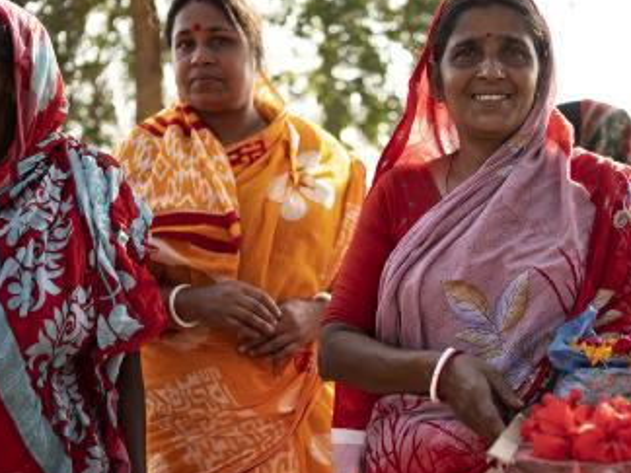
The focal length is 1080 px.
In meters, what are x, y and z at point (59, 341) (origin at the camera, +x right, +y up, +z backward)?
(-0.55, -0.23, -2.36)

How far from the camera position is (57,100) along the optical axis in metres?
2.59

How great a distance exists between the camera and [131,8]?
6187mm

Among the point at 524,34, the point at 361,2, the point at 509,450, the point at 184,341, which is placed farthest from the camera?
the point at 361,2

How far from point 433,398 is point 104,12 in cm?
545

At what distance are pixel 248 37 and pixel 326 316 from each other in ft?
4.20

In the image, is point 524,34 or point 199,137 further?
point 199,137

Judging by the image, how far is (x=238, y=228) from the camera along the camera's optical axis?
10.4ft

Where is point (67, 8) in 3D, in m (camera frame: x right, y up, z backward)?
(-1.47, 1.36, -6.61)

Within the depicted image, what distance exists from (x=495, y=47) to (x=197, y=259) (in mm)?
1219

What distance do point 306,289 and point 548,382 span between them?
130 centimetres

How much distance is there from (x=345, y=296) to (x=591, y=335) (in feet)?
1.84

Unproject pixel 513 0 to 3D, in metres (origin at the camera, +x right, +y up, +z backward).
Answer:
(0.42, 0.50, -2.27)

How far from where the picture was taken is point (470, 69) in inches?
89.0

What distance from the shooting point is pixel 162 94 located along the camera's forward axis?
236 inches

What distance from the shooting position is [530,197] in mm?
2219

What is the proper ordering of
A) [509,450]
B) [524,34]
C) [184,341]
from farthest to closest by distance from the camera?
[184,341] > [524,34] > [509,450]

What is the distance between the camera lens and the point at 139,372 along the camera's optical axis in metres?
2.63

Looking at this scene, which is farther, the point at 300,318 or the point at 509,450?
the point at 300,318

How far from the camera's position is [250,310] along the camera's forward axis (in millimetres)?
3047

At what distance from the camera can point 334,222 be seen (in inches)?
132

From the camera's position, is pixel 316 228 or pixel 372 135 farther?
pixel 372 135

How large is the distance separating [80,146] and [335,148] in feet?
3.66
